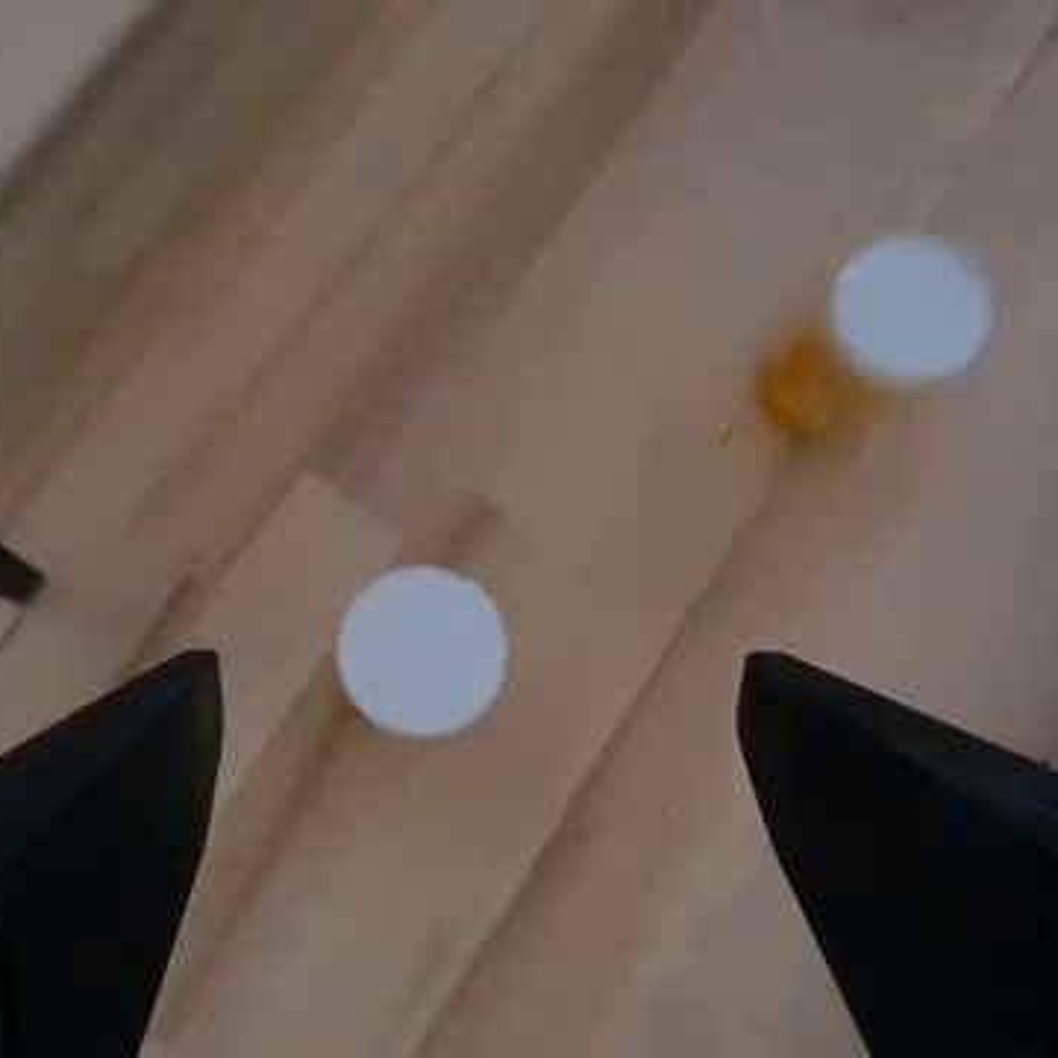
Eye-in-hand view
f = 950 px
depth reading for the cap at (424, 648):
9.9 inches
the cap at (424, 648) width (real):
1.8 inches
